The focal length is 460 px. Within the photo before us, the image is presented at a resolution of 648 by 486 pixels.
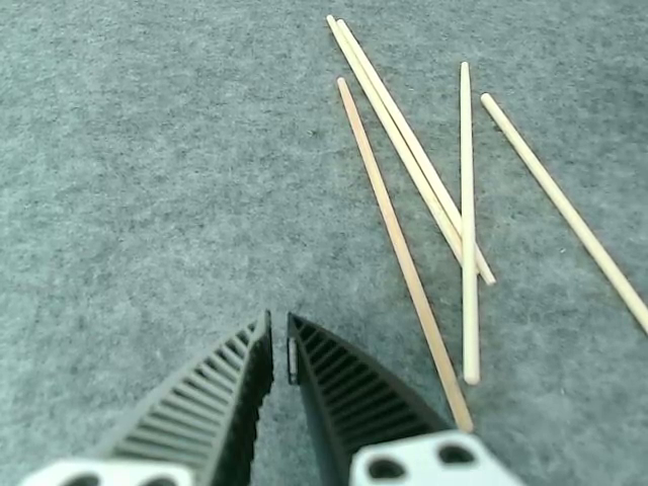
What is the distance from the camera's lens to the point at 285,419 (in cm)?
16.8

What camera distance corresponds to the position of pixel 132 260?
0.657 ft

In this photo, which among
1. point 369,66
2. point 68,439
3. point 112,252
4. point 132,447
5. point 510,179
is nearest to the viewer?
point 132,447

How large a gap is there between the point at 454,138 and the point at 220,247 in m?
0.14

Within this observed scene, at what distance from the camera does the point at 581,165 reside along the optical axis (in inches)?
9.33

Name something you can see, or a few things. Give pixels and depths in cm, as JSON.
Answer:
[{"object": "chopsticks", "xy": [405, 253], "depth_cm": 20.3}]

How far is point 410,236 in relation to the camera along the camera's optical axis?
21.1 centimetres

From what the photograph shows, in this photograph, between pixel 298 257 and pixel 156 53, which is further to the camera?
pixel 156 53

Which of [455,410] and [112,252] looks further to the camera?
[112,252]

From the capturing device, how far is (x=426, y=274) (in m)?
0.20

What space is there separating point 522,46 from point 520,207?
12.8 cm

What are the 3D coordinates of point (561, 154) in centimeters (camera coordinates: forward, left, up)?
(24.1, -12.6, 4.7)

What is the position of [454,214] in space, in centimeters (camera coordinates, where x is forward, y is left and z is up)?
(21.5, -6.2, 1.4)

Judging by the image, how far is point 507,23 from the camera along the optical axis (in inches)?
11.79

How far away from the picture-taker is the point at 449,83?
0.876 feet

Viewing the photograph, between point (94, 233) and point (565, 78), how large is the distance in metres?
0.27

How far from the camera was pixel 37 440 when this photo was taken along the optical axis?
162 millimetres

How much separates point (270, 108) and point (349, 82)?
1.97 inches
